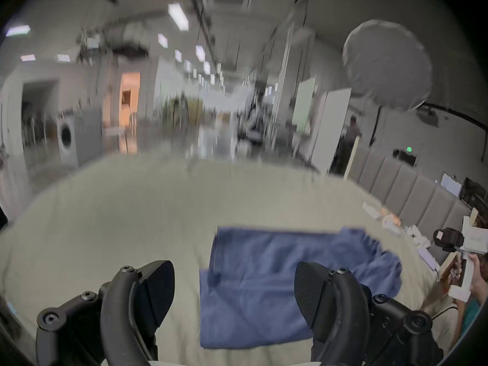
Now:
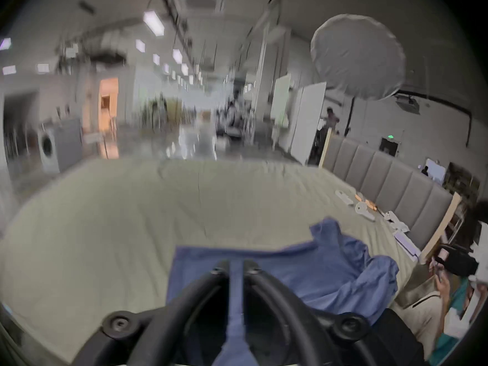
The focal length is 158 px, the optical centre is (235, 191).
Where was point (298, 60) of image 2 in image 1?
[321, 65]
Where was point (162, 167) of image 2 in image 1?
[191, 164]
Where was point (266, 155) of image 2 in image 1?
[286, 162]
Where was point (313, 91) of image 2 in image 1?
[337, 98]
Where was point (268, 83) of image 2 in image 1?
[290, 86]
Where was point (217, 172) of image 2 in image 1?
[246, 174]
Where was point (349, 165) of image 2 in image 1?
[375, 177]
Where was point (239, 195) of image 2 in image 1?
[271, 200]
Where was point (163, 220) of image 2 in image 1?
[196, 221]
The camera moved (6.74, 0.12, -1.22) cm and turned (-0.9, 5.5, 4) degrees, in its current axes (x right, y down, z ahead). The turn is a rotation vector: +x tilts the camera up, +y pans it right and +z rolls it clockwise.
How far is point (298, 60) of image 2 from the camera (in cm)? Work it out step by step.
Same point in image 1: (321, 65)
Lens distortion: too large to triangulate
Depth ≈ 486.1 cm
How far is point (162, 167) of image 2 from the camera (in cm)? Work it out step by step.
Same point in image 1: (191, 164)
Lens distortion: too large to triangulate
Depth ≈ 78.3 cm
